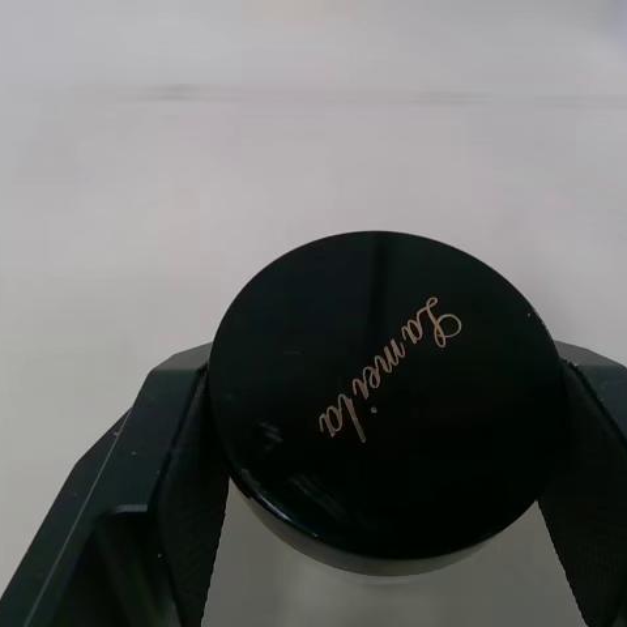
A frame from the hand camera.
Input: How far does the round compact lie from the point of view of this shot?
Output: 71 millimeters
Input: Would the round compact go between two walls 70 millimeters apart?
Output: yes
